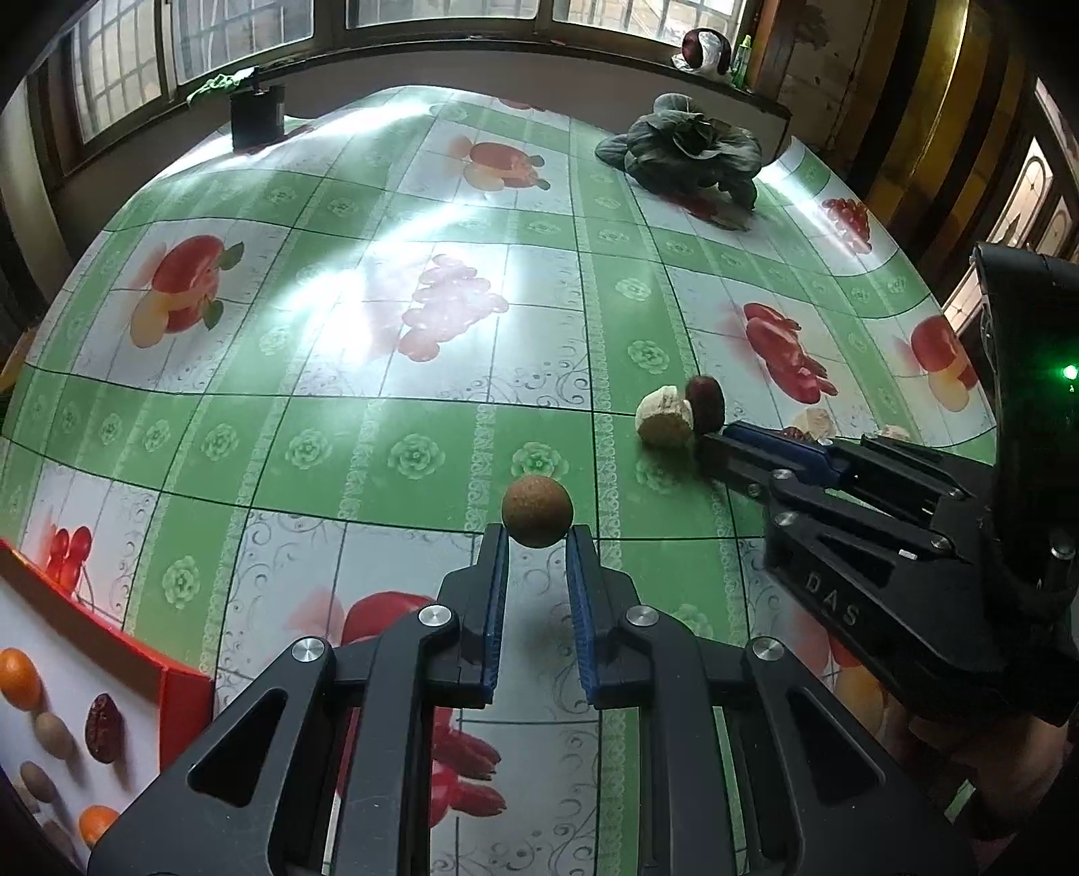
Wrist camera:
The width of the round brown fruit near (537, 509) is 0.021 m.
The round brown fruit near (537, 509) is at a depth of 0.120 m.
